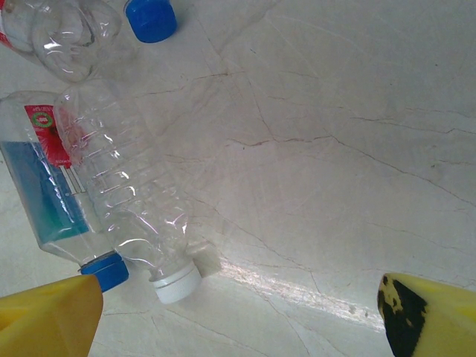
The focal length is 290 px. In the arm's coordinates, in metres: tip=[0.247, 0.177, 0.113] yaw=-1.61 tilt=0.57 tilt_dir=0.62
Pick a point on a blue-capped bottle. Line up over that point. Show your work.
Blue-capped bottle: pixel (53, 196)
Spot straight below the gripper: (297, 230)
Offset right in the image ~ -0.161 m
Offset up in the image ~ 0.023 m
Image right, in the arm's axes = (cos(yaw), sin(yaw)) = (cos(-1.61), sin(-1.61)) = (-0.039, -0.999)
Image up, in the arm's axes = (-sin(yaw), cos(yaw)) = (0.999, -0.039)
Move = offset right * image right + offset up * image up = -0.161 * (-0.039, -0.999) + 0.023 * (0.999, -0.039) = (0.029, 0.160) m
New position = tip + move = (0.247, 0.177) + (0.029, 0.160) = (0.276, 0.337) m
Length of the move = sqrt(0.029**2 + 0.160**2) = 0.163 m
Already lined up (within 0.02 m)? 0.163 >= 0.02, so no
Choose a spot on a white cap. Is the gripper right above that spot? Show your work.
White cap: pixel (174, 288)
Spot straight below the gripper: (297, 230)
Offset right in the image ~ -0.076 m
Offset up in the image ~ -0.037 m
Image right, in the arm's axes = (cos(yaw), sin(yaw)) = (cos(-1.61), sin(-1.61)) = (-0.039, -0.999)
Image up, in the arm's axes = (-sin(yaw), cos(yaw)) = (0.999, -0.039)
Move = offset right * image right + offset up * image up = -0.076 * (-0.039, -0.999) + (-0.037) * (0.999, -0.039) = (-0.034, 0.077) m
New position = tip + move = (0.247, 0.177) + (-0.034, 0.077) = (0.213, 0.254) m
Length of the move = sqrt((-0.034)**2 + 0.077**2) = 0.084 m
Lined up (within 0.02 m)? 0.084 >= 0.02, so no
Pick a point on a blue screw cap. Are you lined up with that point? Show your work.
Blue screw cap: pixel (151, 18)
Spot straight below the gripper: (297, 230)
Offset right in the image ~ -0.085 m
Offset up in the image ~ 0.138 m
Image right, in the arm's axes = (cos(yaw), sin(yaw)) = (cos(-1.61), sin(-1.61)) = (-0.039, -0.999)
Image up, in the arm's axes = (-sin(yaw), cos(yaw)) = (0.999, -0.039)
Move = offset right * image right + offset up * image up = -0.085 * (-0.039, -0.999) + 0.138 * (0.999, -0.039) = (0.141, 0.080) m
New position = tip + move = (0.247, 0.177) + (0.141, 0.080) = (0.388, 0.257) m
Length of the move = sqrt(0.141**2 + 0.080**2) = 0.162 m
Lined up (within 0.02 m)? 0.162 >= 0.02, so no
